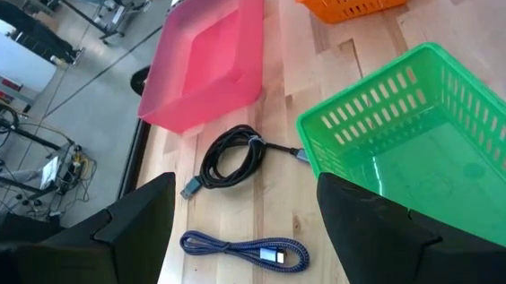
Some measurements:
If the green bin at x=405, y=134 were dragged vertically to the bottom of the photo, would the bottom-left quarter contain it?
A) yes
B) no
B
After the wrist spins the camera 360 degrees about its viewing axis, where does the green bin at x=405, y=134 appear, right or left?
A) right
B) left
A
